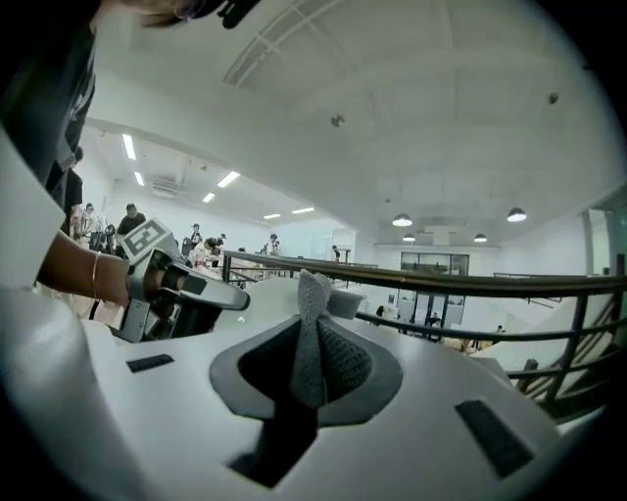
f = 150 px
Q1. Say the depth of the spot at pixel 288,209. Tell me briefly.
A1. The camera is 605 centimetres from the spot at pixel 288,209.

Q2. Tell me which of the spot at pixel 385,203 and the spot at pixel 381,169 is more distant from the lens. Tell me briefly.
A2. The spot at pixel 385,203 lies farther out.

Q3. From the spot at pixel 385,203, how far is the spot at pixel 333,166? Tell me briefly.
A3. Close to 244 centimetres.

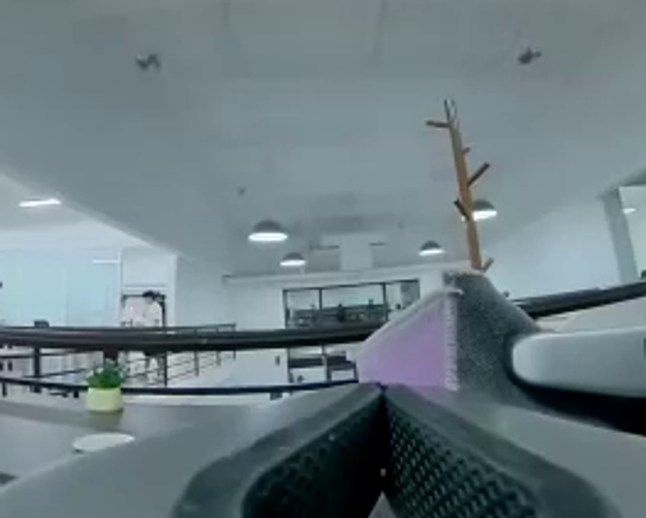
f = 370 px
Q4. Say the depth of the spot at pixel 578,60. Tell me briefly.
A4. The camera is 316 centimetres from the spot at pixel 578,60.

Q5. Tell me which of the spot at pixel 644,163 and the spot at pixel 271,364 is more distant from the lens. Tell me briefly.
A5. The spot at pixel 271,364 lies farther out.

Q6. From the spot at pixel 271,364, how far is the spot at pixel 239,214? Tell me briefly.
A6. Close to 354 centimetres.

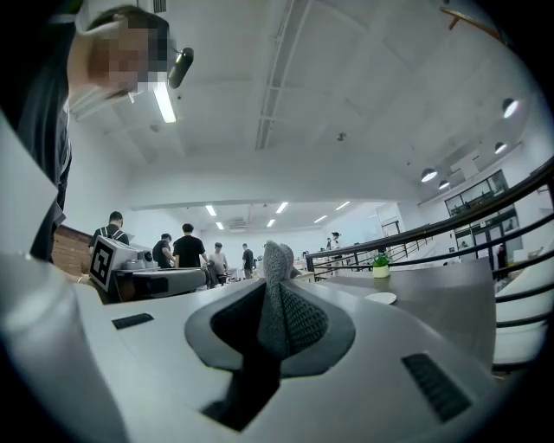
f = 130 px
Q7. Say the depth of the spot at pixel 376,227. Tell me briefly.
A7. The camera is 453 centimetres from the spot at pixel 376,227.

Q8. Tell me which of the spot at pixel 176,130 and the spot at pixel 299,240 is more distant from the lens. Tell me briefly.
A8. The spot at pixel 299,240 lies farther out.

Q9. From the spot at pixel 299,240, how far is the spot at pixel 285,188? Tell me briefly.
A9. Close to 350 centimetres.

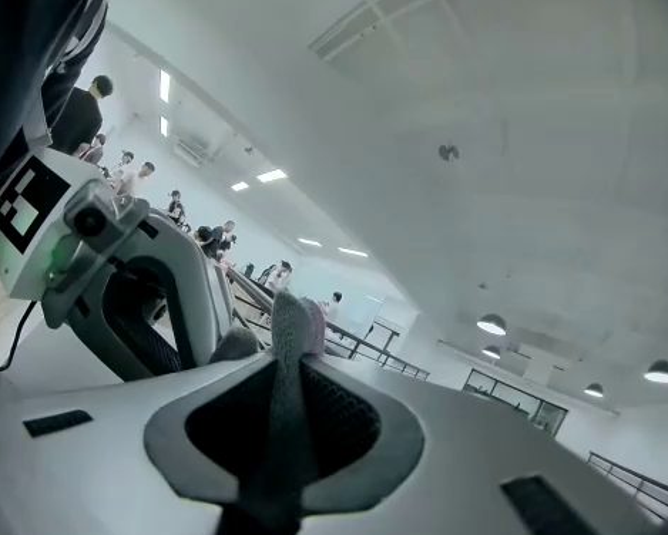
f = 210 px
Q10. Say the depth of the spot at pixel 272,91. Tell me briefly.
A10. The camera is 161 centimetres from the spot at pixel 272,91.

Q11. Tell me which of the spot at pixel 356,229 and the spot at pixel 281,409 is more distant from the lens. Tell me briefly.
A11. The spot at pixel 356,229 lies farther out.

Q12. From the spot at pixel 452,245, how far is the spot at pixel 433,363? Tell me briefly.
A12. Close to 415 centimetres.

